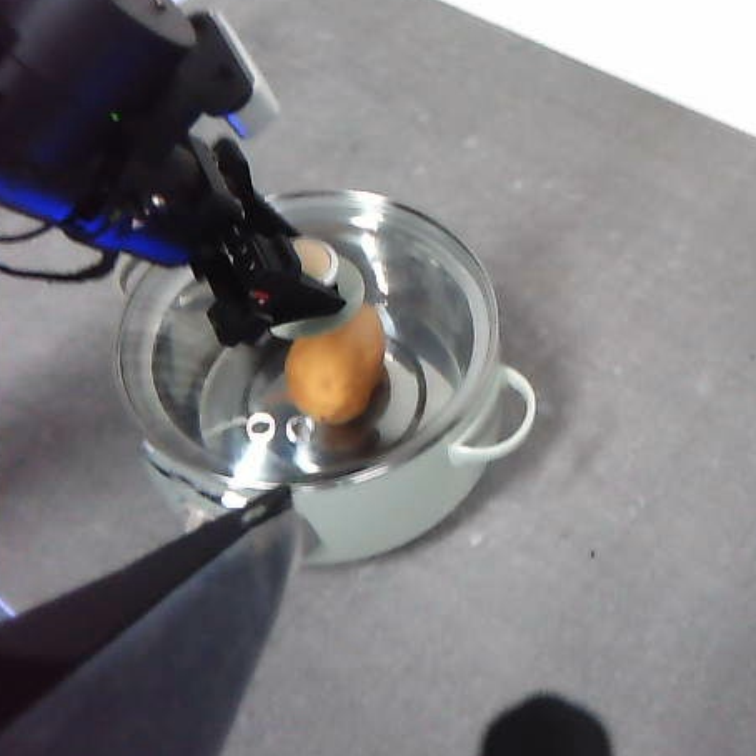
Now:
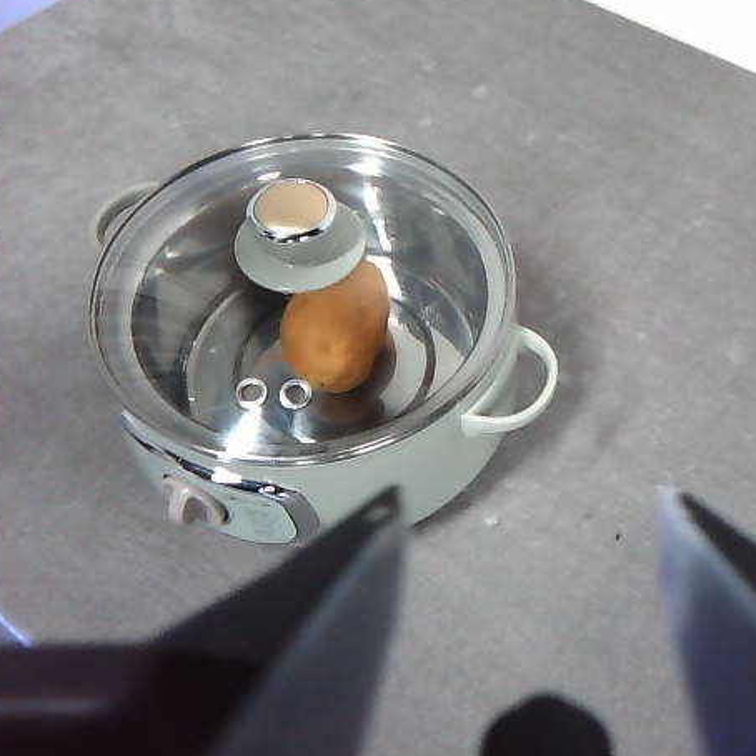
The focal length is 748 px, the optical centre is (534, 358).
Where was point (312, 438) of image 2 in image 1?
[313, 466]
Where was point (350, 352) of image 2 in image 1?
[349, 388]
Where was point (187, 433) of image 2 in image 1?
[200, 461]
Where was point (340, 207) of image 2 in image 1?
[342, 261]
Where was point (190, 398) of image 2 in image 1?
[202, 429]
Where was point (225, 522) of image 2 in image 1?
hidden
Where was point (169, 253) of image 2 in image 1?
[183, 299]
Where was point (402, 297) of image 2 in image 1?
[397, 336]
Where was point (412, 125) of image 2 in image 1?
[407, 174]
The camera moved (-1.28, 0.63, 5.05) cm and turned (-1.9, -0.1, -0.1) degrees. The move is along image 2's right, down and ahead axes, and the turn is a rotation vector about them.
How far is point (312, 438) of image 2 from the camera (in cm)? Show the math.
In image 1: (313, 466)
Lens distortion: small
With the camera's turn undone = (313, 466) rotated by (1.9, 0.1, 0.1) degrees = (315, 440)
Parallax in x = 315 - 312 = 3 px, too small to triangulate
Depth ≈ 45.9 cm
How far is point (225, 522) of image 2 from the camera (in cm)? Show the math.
In image 1: hidden, so can't triangulate
Depth ≈ 41.9 cm
